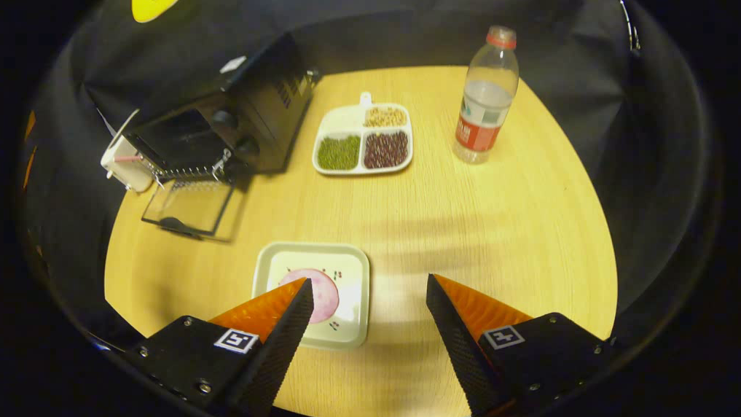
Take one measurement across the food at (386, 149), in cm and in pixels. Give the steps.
Actual size ≈ 6.2 cm
Edges: (364, 151), (407, 148)
Apparent size = √((407 - 364)² + (151 - 148)²) = 43 px
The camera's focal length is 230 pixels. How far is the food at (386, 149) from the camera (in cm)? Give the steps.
Distance = focal length × actual size / apparent size = 230 × 6.2 / 43 = 33.2 cm
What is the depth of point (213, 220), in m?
0.329
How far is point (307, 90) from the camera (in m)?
0.437
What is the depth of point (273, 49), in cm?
28.8
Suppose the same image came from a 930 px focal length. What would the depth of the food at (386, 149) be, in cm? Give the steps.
Distance = focal length × actual size / apparent size = 930 × 6.2 / 43 = 134.1 cm
